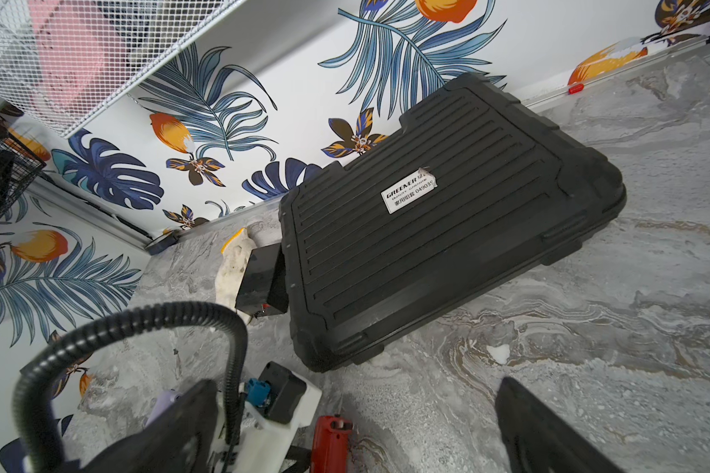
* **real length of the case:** 14.1 inches
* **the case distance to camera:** 12.7 inches
